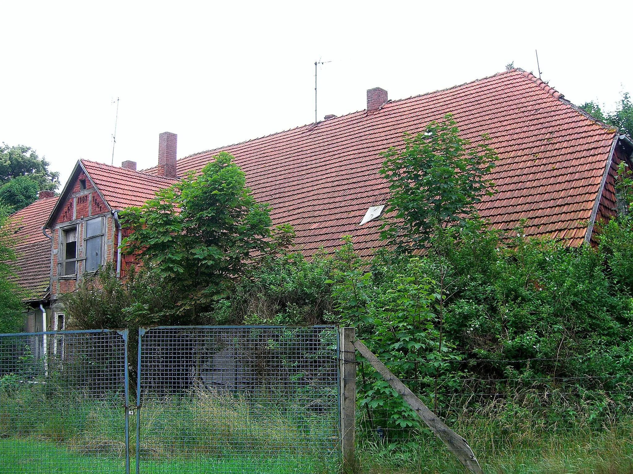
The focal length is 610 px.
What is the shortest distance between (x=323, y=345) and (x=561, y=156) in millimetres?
9115

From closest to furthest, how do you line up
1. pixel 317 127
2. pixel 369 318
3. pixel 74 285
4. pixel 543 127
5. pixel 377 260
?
pixel 369 318, pixel 377 260, pixel 543 127, pixel 74 285, pixel 317 127

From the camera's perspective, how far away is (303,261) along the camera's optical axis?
10.9 metres

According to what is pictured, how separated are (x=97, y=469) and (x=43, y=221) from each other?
2067 centimetres

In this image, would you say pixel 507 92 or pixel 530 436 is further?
pixel 507 92

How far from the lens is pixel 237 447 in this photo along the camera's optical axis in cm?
634

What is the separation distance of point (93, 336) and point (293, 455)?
126 inches

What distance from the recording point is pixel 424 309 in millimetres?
6719

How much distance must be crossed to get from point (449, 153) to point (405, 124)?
697 centimetres

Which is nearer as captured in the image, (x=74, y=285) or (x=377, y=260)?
(x=377, y=260)

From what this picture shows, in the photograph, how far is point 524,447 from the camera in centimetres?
654

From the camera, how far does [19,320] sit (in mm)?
17656

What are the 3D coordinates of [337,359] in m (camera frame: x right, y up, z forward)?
(0.22, -1.27, 6.33)

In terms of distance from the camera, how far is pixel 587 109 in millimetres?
22734

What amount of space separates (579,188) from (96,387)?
32.1ft

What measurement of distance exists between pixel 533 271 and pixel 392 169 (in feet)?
11.0

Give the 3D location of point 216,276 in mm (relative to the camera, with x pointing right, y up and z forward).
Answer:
(-1834, -723, 11164)

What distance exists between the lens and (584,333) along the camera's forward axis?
8312mm

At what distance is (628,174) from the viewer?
1196 cm

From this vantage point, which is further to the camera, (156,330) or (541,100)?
(541,100)

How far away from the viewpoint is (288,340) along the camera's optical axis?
265 inches

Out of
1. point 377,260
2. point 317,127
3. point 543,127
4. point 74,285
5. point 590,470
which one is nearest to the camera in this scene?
point 590,470

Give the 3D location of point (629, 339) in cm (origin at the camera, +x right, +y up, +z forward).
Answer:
(424, -139, 824)
